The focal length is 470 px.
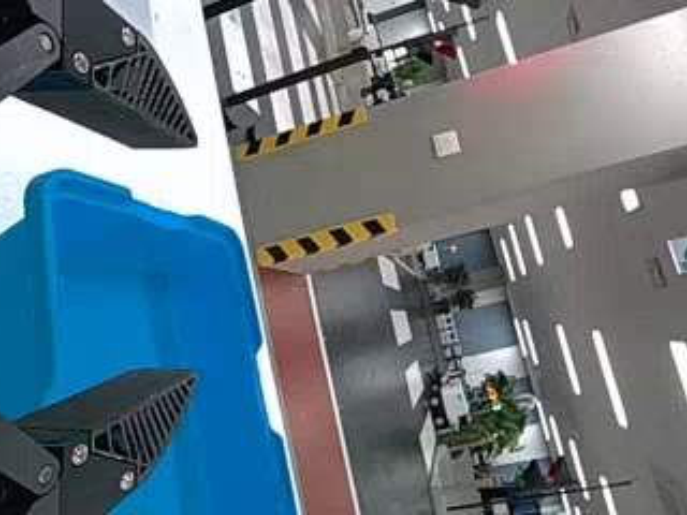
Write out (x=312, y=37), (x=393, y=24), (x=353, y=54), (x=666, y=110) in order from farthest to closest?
(x=393, y=24), (x=312, y=37), (x=353, y=54), (x=666, y=110)

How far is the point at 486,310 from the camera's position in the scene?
10.455m

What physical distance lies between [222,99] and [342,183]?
2.977 ft

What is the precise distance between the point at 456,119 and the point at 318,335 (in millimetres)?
1785

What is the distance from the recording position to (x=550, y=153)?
7.496 ft

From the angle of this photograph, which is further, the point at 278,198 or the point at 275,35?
the point at 275,35

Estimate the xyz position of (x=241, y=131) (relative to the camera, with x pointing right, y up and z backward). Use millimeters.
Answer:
(-634, 784, -2921)

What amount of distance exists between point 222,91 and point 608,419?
680.3 cm

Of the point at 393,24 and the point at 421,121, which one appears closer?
the point at 421,121

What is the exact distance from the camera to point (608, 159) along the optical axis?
7.249 ft

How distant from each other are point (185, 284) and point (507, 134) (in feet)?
7.353

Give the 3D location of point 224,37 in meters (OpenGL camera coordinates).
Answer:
(-0.789, 1.462, -3.097)

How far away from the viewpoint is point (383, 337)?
19.506 ft

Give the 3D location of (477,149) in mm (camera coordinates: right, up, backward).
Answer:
(694, 562, -2383)

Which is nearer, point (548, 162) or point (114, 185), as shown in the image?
point (114, 185)

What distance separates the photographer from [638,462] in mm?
5688

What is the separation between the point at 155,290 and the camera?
1.464 ft

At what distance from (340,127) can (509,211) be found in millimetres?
1091

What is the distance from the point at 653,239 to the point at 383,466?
3.068 metres

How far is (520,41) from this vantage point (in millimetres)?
5882

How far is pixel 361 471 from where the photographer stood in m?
3.564

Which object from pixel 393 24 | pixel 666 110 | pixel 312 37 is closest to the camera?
pixel 666 110

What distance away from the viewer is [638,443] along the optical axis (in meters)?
5.539
